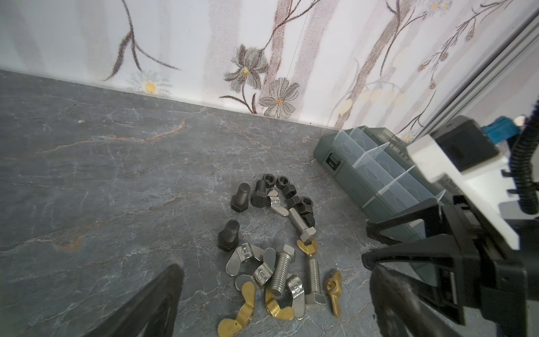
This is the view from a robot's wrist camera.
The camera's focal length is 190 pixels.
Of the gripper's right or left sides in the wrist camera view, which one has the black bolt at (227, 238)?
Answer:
left
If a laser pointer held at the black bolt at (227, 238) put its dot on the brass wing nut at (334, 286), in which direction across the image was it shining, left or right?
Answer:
right
